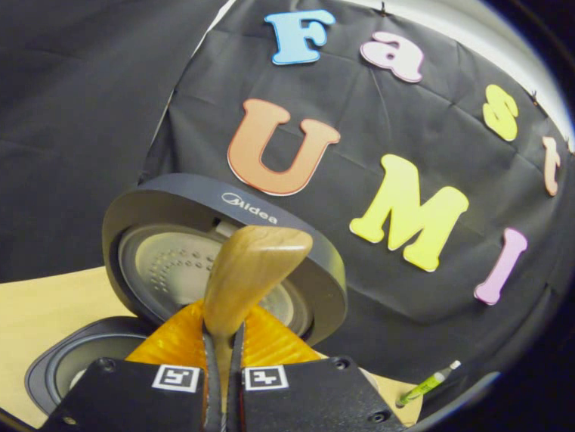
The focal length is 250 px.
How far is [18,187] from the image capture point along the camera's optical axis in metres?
0.480

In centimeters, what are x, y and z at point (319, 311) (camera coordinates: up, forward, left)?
(-7.4, 15.6, -2.6)

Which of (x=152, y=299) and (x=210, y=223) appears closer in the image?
(x=210, y=223)

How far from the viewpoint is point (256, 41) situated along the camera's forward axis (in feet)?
2.112

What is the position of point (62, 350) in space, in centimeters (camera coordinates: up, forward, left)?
(-16.6, 12.3, 20.6)

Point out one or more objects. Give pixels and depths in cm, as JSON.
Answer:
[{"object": "wooden spoon", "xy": [249, 276], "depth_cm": 8.9}]

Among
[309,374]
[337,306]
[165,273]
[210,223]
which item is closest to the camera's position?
[309,374]

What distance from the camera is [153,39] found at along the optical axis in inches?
21.41

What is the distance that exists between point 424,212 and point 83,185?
3.833 feet

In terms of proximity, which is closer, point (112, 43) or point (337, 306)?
point (337, 306)

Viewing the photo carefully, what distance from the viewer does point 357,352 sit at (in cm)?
71.1

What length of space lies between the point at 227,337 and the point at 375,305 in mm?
736

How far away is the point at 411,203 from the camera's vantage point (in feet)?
2.300

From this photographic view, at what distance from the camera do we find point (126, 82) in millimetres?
567

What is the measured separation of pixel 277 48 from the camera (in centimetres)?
65.3

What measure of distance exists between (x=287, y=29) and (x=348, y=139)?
49.9cm

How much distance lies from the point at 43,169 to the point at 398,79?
139.3 centimetres

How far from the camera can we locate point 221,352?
95 mm
